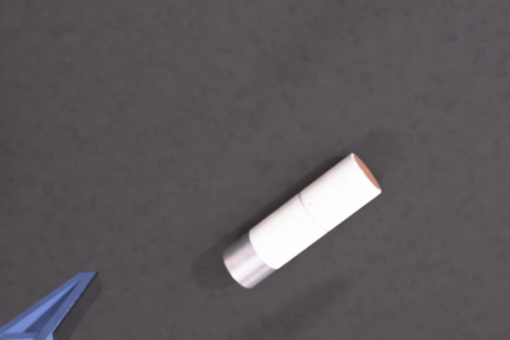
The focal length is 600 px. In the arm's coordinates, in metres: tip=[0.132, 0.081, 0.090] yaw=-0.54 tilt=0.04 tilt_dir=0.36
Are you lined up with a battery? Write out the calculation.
Battery: at (300, 221)
Where the gripper would land: (335, 206)
Offset right in the picture ~ -0.010 m
Offset up in the picture ~ -0.005 m
Picture right, in the arm's axes = (cos(yaw), sin(yaw)) = (cos(-0.54), sin(-0.54)) = (0.858, -0.514)
Picture up, in the arm's axes = (-sin(yaw), cos(yaw)) = (0.514, 0.858)
Move = offset right * picture right + offset up * picture up = -0.010 * (0.858, -0.514) + (-0.005) * (0.514, 0.858) = (-0.011, 0.001) m
Target = tip + move = (0.132, 0.081) + (-0.011, 0.001) = (0.121, 0.082) m
Length of the move = sqrt((-0.011)**2 + 0.001**2) = 0.011 m
Lined up (within 0.02 m)? 0.011 < 0.02, so yes
